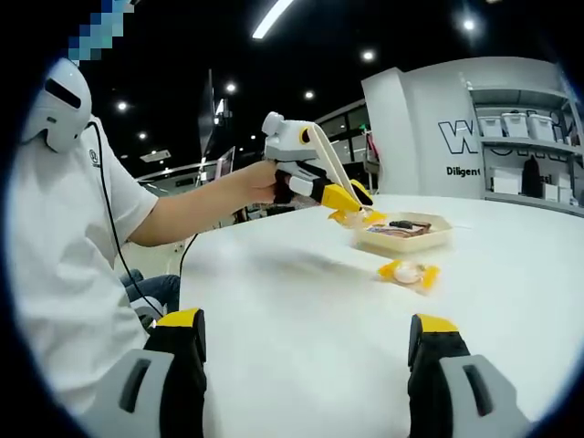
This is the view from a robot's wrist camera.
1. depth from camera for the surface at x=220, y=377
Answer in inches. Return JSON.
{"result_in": 4.1}
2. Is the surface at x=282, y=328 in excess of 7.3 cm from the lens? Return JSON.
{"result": true}
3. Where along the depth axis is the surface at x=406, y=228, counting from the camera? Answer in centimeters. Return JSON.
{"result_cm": 33.2}
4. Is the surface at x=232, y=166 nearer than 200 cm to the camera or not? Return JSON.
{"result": true}
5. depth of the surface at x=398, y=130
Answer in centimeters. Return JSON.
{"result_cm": 214.8}
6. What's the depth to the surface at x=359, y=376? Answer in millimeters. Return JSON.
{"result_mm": 100}
